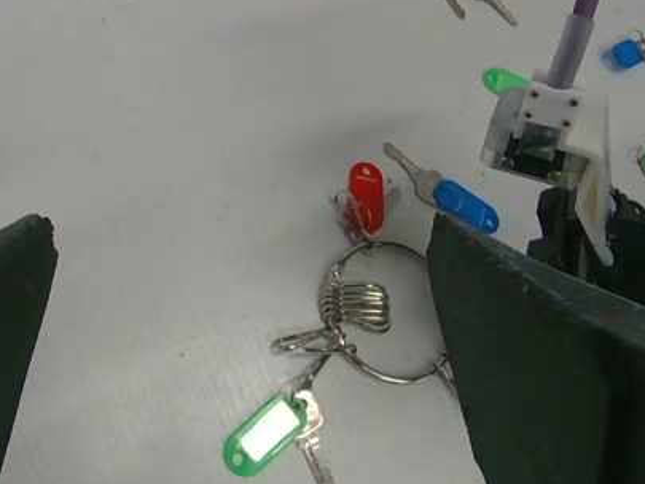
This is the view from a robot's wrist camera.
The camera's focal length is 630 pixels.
1. An arm moving in from the image's left side grabs the first object it reaches horizontally. Which is it, the blue-tagged key @ (441, 193) or the green-tagged key @ (276, 424)?
The green-tagged key
2. A speaker who always confuses left and right asks for 'the right one' of the green-tagged key @ (276, 424) and the blue-tagged key @ (441, 193) in this picture. Which do they actually want, the blue-tagged key @ (441, 193) or the green-tagged key @ (276, 424)?
The green-tagged key
